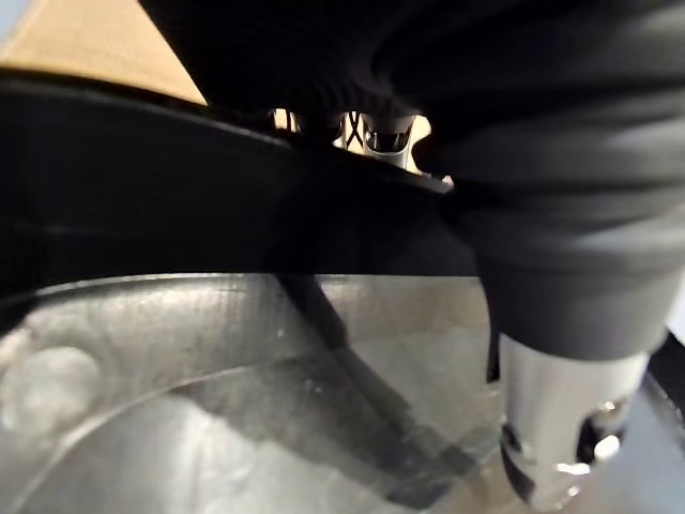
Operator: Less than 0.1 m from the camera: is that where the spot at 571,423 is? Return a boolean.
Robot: True
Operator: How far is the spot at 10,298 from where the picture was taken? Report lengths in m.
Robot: 0.091 m
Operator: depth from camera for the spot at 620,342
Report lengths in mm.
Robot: 58 mm
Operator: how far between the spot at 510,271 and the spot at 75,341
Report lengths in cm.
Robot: 11.6 cm
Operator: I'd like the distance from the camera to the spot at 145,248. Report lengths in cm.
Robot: 10.1 cm
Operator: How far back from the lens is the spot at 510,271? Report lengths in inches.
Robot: 2.4 in
